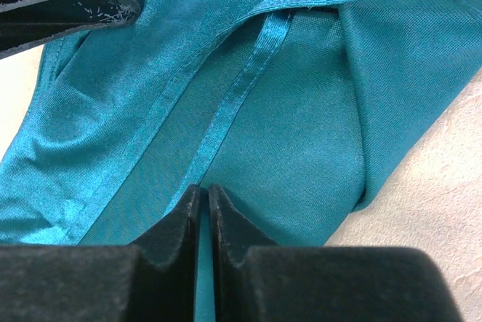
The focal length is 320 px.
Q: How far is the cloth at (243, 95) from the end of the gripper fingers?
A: 0.048 meters away.
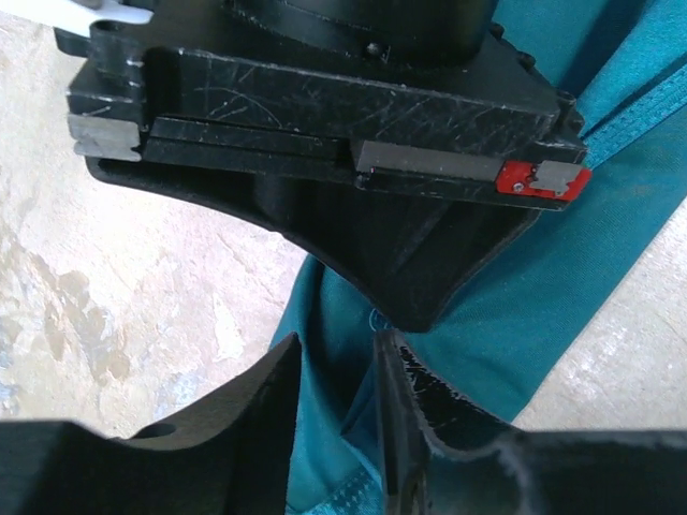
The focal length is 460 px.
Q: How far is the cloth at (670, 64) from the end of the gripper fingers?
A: 0.130 meters away.
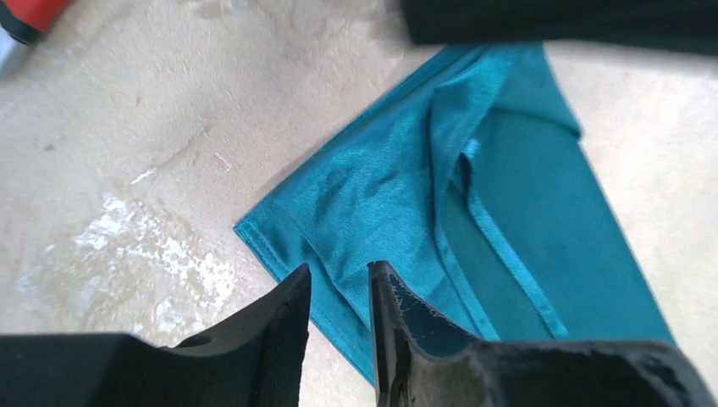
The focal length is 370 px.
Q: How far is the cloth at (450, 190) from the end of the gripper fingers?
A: 0.079 meters away.
